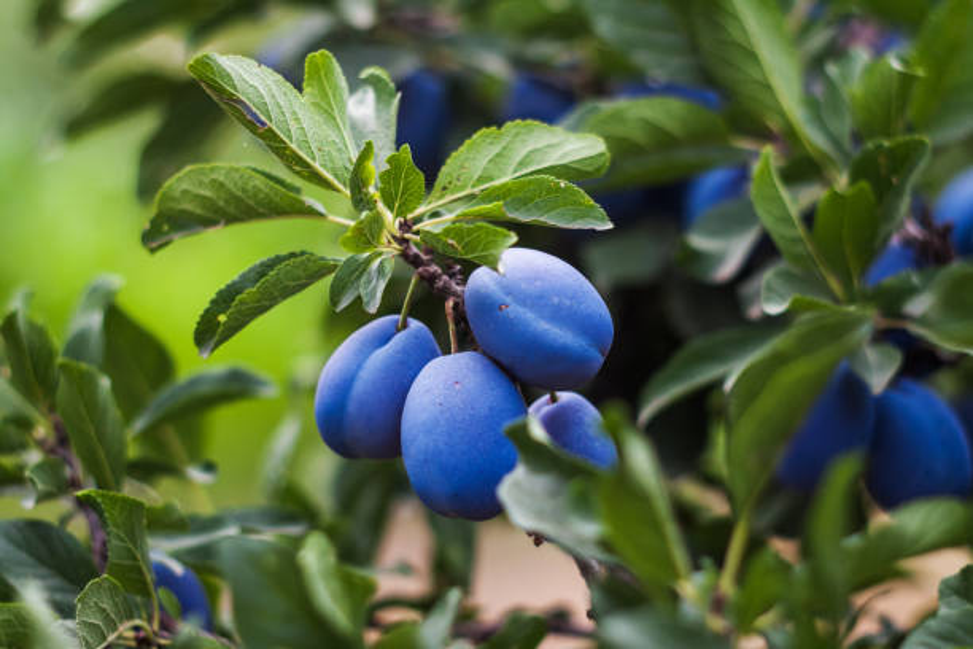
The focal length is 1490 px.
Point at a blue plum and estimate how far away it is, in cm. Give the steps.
Pixel: (460, 435)
Edges: (455, 516), (465, 352)
Span in the image = √((465 − 455)² + (516 − 352)²) = 164 px
Physical span ≈ 4.2 cm
Distance from the camera = focal length × physical span / span in the image = 1490 × 4.2 / 164 = 38.2 cm
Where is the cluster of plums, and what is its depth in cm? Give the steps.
Pixel: (474, 385)
Edges: (334, 449), (611, 318)
Span in the image = √((611 − 334)² + (449 − 318)²) = 306 px
Physical span ≈ 7.9 cm
Distance from the camera = focal length × physical span / span in the image = 1490 × 7.9 / 306 = 38.5 cm
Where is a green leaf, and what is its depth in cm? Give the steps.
Pixel: (784, 388)
Edges: (730, 489), (838, 309)
Span in the image = √((838 − 730)² + (489 − 309)²) = 210 px
Physical span ≈ 5.0 cm
Distance from the camera = focal length × physical span / span in the image = 1490 × 5.0 / 210 = 35.5 cm
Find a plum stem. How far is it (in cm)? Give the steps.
Pixel: (407, 303)
Edges: (399, 330), (417, 271)
Span in the image = √((417 − 399)² + (330 − 271)²) = 62 px
Physical span ≈ 1.7 cm
Distance from the camera = focal length × physical span / span in the image = 1490 × 1.7 / 62 = 40.9 cm
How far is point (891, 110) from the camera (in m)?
0.527
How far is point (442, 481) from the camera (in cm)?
37.7
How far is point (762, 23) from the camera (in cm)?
54.7
